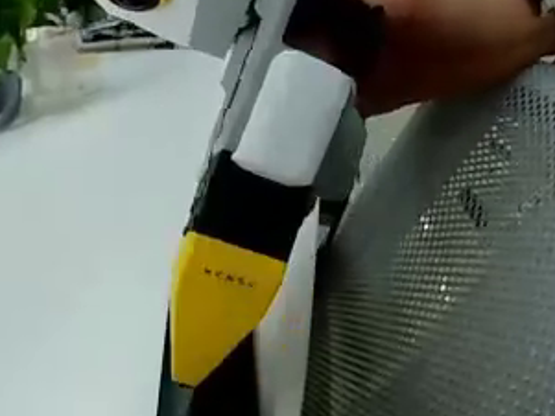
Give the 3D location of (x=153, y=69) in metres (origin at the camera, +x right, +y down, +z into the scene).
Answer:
(-0.288, -0.356, 0.892)

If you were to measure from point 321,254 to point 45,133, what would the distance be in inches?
15.88

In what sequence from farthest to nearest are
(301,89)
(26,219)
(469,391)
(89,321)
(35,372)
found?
(26,219), (89,321), (35,372), (469,391), (301,89)

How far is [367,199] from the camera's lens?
0.739ft

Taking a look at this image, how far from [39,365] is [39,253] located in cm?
9.8

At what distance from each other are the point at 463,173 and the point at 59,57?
604 millimetres

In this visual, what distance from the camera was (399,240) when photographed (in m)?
0.183

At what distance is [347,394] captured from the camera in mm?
159

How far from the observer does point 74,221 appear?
9.98 inches

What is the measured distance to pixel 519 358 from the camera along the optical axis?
0.100 meters

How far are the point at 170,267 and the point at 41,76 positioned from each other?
498 millimetres

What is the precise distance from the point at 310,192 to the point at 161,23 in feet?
0.307

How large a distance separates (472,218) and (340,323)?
8.7 centimetres

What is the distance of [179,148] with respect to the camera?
0.389 metres

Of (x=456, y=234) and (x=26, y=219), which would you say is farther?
(x=26, y=219)

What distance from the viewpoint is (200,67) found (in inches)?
36.35

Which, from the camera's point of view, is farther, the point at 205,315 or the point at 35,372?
the point at 35,372

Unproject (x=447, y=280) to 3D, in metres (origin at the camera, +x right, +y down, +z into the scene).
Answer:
(0.069, 0.026, 0.144)

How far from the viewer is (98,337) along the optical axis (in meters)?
0.163

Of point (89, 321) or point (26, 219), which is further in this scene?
point (26, 219)

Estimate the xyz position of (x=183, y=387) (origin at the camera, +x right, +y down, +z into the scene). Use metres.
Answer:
(-0.031, 0.059, 0.117)

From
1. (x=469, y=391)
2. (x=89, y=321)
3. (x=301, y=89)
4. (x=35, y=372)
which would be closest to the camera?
(x=301, y=89)

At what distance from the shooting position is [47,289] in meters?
0.188
